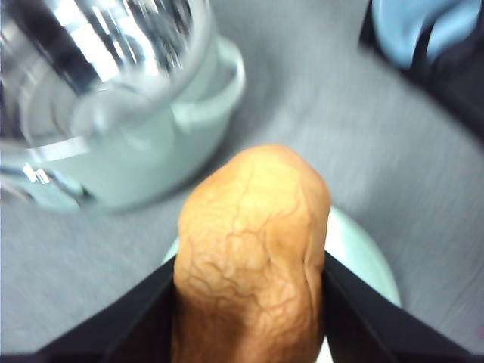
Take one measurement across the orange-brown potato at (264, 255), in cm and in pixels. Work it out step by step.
Actual span ≈ 4.3 cm
Opposite edges: (179, 251), (322, 259)
Apparent span = √((322 − 179)² + (259 − 251)²) = 143 px
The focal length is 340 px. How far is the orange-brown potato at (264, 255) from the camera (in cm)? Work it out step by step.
Depth = focal length × actual span / apparent span = 340 × 4.3 / 143 = 10.2 cm
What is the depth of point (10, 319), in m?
0.32
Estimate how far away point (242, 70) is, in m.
0.26
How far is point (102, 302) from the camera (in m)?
0.32
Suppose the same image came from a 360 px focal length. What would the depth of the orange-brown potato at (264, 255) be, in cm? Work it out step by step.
Depth = focal length × actual span / apparent span = 360 × 4.3 / 143 = 10.8 cm
